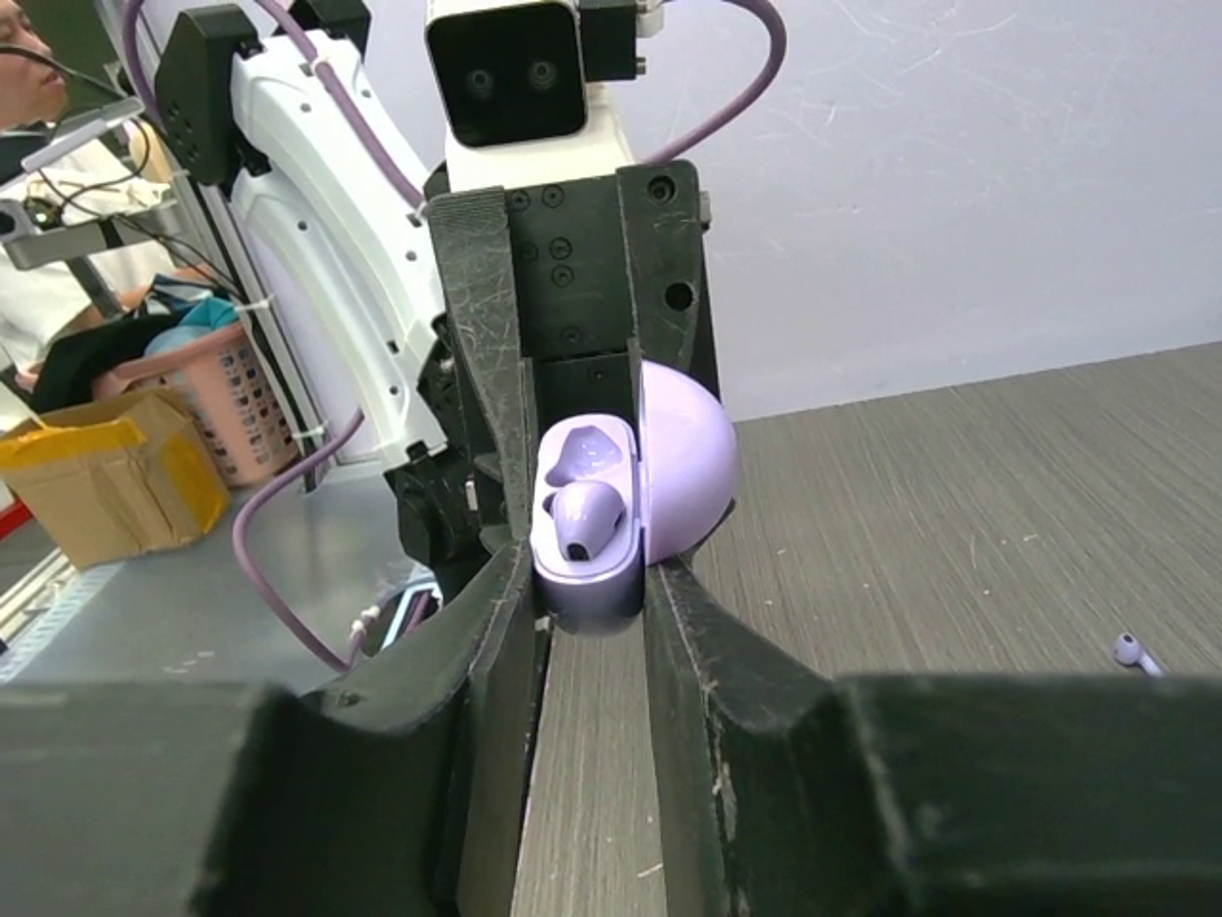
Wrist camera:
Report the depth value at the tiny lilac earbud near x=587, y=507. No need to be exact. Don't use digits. Five inches
